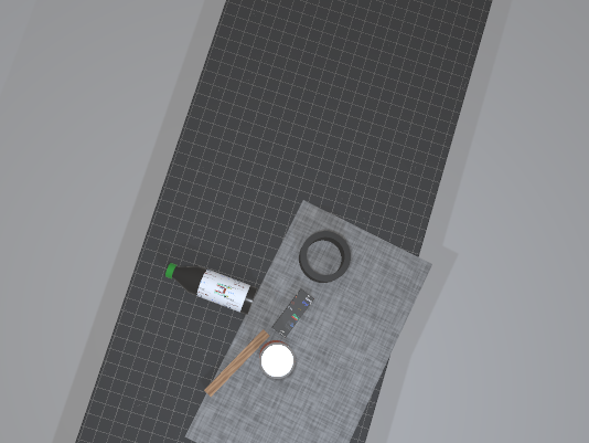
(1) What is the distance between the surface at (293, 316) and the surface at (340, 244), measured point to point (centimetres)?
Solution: 17.1
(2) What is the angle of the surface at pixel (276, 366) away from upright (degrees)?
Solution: 90
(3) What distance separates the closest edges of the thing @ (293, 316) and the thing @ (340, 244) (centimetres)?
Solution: 2.9
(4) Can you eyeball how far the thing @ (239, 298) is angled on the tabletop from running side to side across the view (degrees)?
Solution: 20
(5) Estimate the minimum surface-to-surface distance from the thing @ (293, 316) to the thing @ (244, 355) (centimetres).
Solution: 1.4
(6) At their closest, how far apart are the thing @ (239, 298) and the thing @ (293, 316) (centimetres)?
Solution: 5.5
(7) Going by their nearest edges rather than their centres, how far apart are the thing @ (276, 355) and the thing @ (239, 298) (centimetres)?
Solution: 6.8
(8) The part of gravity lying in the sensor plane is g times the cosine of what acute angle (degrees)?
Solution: 80
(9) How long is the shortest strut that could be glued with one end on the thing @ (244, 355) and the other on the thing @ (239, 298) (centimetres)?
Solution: 4.3
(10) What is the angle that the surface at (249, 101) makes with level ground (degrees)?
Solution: 0
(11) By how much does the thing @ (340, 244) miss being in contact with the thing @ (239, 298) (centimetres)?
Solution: 9.8
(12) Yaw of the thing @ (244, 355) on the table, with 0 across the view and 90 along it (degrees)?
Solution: 46
